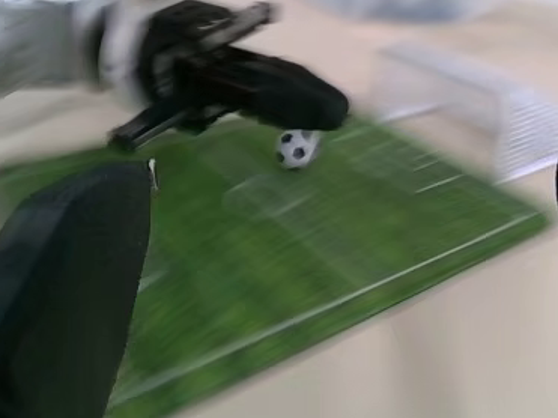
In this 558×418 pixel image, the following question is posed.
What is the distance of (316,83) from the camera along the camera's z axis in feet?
0.959

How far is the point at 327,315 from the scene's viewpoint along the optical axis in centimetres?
23.5

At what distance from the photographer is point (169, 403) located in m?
0.199

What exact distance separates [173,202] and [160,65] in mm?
73

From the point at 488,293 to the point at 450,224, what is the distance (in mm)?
55

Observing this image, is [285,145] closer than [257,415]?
No

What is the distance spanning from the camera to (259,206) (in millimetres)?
307

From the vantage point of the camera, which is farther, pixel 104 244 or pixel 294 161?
pixel 294 161

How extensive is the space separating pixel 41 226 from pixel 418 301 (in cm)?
19.3

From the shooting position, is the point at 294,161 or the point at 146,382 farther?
the point at 294,161

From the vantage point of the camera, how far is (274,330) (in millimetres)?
227

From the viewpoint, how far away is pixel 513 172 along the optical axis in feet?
1.084

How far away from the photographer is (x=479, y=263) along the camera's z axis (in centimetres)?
26.4

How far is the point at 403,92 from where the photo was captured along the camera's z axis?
0.386m

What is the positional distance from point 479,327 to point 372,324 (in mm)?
41

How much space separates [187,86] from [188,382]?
16.5 cm

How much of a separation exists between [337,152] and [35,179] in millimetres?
171

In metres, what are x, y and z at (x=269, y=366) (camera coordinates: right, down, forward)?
(-0.003, 0.054, 0.213)

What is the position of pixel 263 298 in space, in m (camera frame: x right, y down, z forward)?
(-0.005, 0.035, 0.243)

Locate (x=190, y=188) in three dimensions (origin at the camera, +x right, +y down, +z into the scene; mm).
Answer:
(-46, -12, 320)

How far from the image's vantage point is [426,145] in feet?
1.249

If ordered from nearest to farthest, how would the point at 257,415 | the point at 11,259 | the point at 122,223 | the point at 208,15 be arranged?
the point at 11,259, the point at 122,223, the point at 257,415, the point at 208,15

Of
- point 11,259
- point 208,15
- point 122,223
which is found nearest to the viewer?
point 11,259
